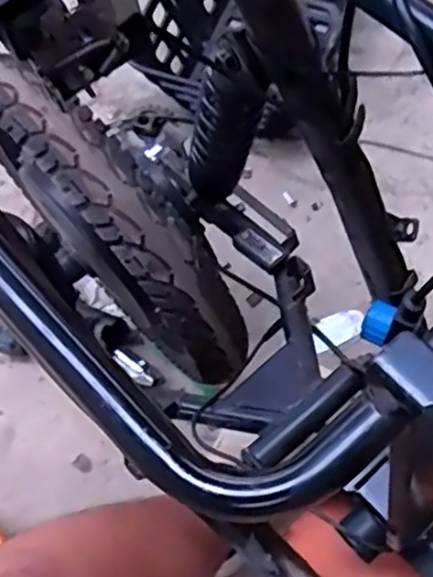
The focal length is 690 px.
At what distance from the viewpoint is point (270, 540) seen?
531 mm

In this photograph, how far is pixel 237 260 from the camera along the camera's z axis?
3.222ft

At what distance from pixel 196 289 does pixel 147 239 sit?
2.41 inches

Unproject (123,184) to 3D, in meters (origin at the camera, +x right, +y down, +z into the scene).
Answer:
(-0.072, -0.083, 0.581)

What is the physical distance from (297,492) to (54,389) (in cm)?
77.8

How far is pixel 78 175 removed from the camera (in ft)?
1.92

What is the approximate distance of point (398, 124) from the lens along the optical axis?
3.478ft

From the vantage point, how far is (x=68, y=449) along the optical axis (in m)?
0.91

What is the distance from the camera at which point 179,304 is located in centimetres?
61.3

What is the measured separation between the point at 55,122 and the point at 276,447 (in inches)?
12.74

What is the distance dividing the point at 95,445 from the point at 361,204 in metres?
0.57

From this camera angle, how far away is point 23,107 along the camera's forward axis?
24.04 inches

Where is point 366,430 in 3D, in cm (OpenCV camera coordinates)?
(5.0, 4.7, 22.1)

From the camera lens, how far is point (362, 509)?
51.3 cm

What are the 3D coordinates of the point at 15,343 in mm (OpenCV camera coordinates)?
(-261, 76, 957)

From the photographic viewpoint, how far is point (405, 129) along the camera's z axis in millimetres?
1057
